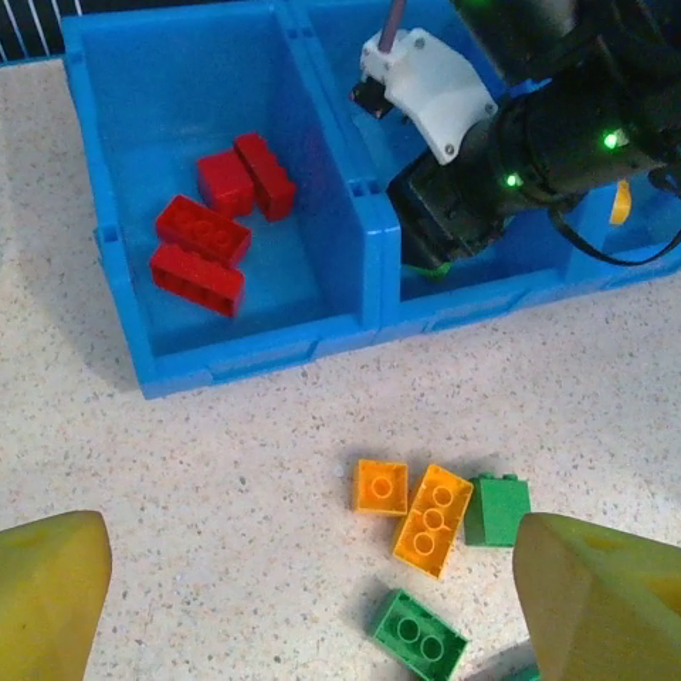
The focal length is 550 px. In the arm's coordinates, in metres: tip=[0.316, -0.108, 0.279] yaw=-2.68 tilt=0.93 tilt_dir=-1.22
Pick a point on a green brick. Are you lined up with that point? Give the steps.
Green brick: pixel (407, 630)
Spot straight below the gripper: (247, 586)
Gap right in the image ≈ 0.093 m
Gap up in the image ≈ -0.023 m
Image right, in the arm's axes = (cos(yaw), sin(yaw)) = (cos(-2.68), sin(-2.68)) = (-0.895, -0.445)
Image up, in the arm's axes = (-sin(yaw), cos(yaw)) = (0.445, -0.895)
Move = gap right × image right + gap up × image up = 0.093 × (-0.895, -0.445) + (-0.023) × (0.445, -0.895) = (-0.093, -0.021) m
Target = tip + move = (0.316, -0.108) + (-0.093, -0.021) = (0.223, -0.129) m
Distance to move = √((-0.093)² + (-0.021)²) = 0.095 m
Lined up (within 0.02 m)? 0.095 ≥ 0.02, so no
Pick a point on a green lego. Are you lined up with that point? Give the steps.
Green lego: pixel (498, 504)
Spot straight below the gripper: (247, 586)
Gap right in the image ≈ 0.151 m
Gap up in the image ≈ 0.047 m
Image right, in the arm's axes = (cos(yaw), sin(yaw)) = (cos(-2.68), sin(-2.68)) = (-0.895, -0.445)
Image up, in the arm's axes = (-sin(yaw), cos(yaw)) = (0.445, -0.895)
Move = gap right × image right + gap up × image up = 0.151 × (-0.895, -0.445) + 0.047 × (0.445, -0.895) = (-0.114, -0.109) m
Target = tip + move = (0.316, -0.108) + (-0.114, -0.109) = (0.202, -0.217) m
Distance to move = √((-0.114)² + (-0.109)²) = 0.158 m
Lined up (within 0.02 m)? 0.158 ≥ 0.02, so no
